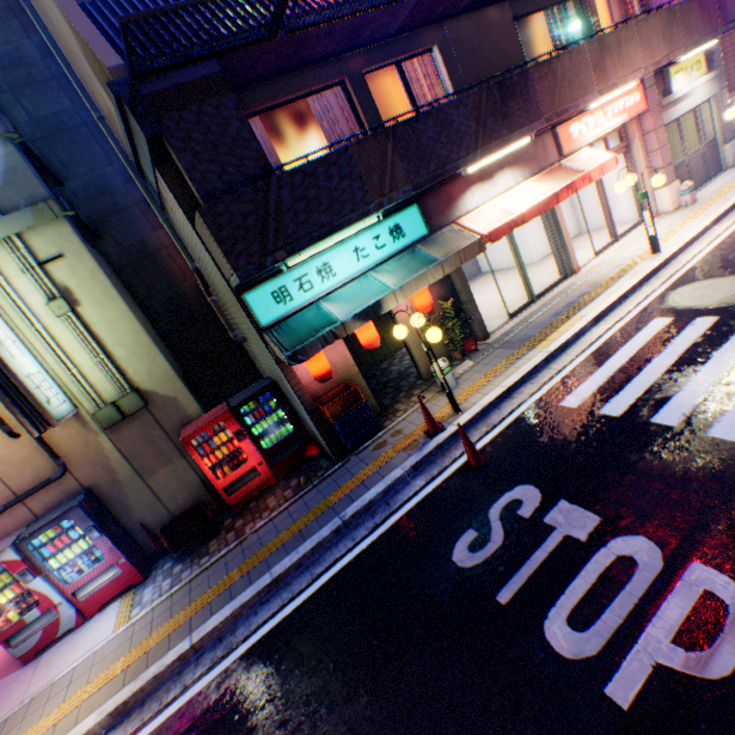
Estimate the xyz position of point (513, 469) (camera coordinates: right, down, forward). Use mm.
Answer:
(2292, 1590, 6004)

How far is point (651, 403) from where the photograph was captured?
5829mm

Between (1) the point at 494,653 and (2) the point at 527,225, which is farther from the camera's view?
(2) the point at 527,225

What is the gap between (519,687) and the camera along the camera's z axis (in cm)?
354

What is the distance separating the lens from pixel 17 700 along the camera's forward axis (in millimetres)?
6436

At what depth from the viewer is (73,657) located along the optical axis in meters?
6.74

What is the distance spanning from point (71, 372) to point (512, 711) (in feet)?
29.3

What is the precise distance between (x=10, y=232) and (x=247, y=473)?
6.39m

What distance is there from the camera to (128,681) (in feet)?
18.4

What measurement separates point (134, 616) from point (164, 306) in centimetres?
729

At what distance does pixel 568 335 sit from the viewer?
850 cm

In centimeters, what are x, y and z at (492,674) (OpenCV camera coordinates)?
(122, 298, 373)

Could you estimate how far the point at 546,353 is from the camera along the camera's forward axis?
8255 millimetres

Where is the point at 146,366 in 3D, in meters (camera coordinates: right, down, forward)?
(-4.79, -0.03, 8.33)

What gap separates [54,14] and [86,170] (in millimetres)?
3786

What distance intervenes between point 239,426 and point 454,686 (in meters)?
6.14

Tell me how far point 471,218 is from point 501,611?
8.05 m

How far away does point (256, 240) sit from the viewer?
6.25 metres

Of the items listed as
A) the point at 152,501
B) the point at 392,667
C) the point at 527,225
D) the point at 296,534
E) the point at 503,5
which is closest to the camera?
the point at 392,667

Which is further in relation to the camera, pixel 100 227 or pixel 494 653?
pixel 100 227

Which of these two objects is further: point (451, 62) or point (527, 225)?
point (527, 225)

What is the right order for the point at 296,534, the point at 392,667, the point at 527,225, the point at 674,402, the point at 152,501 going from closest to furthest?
the point at 392,667 < the point at 674,402 < the point at 296,534 < the point at 152,501 < the point at 527,225

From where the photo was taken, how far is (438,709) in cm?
370
